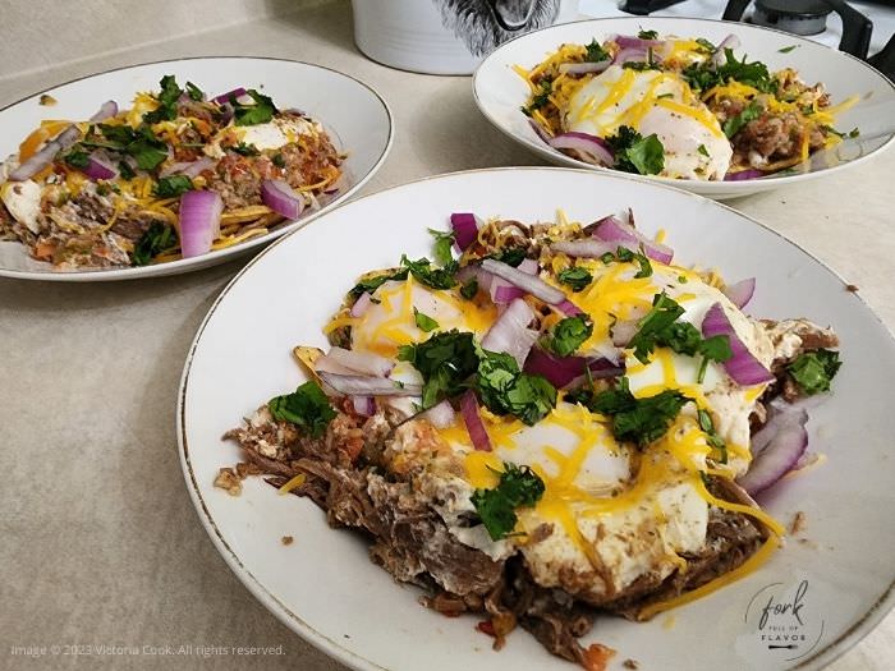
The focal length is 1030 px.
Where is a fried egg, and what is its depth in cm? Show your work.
Pixel: (579, 447)
Opposite edges: (388, 463), (748, 428)
Span in pixels = √((748 − 388)² + (463 − 428)²) = 362 px
True span ≈ 11.9 cm
Distance from the camera = focal length × true span / span in pixels = 1030 × 11.9 / 362 = 33.9 cm
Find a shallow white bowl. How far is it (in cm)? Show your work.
Pixel: (753, 44)
Opposite edges: (477, 74), (891, 105)
Span in pixels = √((891 − 477)² + (105 − 74)²) = 415 px
True span ≈ 24.3 cm
Distance from the camera = focal length × true span / span in pixels = 1030 × 24.3 / 415 = 60.3 cm
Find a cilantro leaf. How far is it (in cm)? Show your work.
Pixel: (638, 413)
Opposite edges: (588, 408), (677, 416)
Span in pixels = √((677 − 588)² + (416 − 408)²) = 89 px
True span ≈ 3.0 cm
Distance from the camera = focal length × true span / span in pixels = 1030 × 3.0 / 89 = 34.7 cm
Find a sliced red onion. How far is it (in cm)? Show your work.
Pixel: (368, 385)
Opposite edges: (320, 377), (422, 391)
Span in pixels = √((422 − 320)² + (391 − 377)²) = 103 px
True span ≈ 3.8 cm
Distance from the camera = focal length × true span / span in pixels = 1030 × 3.8 / 103 = 38.0 cm
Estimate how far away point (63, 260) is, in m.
0.478
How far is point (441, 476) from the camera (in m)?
0.331
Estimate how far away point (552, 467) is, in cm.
34.1
